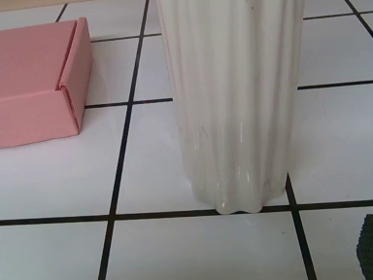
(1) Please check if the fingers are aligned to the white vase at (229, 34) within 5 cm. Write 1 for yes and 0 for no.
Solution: 1
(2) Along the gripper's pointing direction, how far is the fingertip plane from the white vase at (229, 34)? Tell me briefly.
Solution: Roughly 6 cm ahead of the tips.
